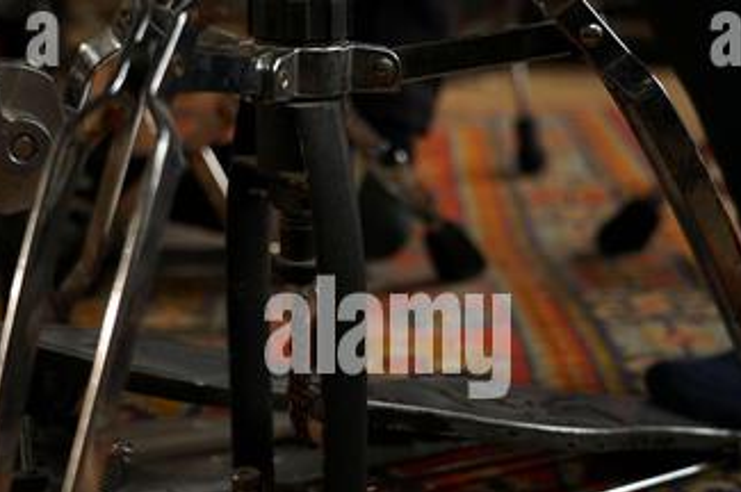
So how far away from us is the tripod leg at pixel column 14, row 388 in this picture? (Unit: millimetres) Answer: 1065 mm
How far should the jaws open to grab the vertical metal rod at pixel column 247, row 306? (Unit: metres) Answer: 0.020 m
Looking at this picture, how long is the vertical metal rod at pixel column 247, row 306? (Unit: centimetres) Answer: 19.7 cm
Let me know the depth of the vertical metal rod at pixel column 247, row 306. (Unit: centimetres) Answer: 126.2 cm
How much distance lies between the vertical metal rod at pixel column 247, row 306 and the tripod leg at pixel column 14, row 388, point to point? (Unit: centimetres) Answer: 22.3 cm
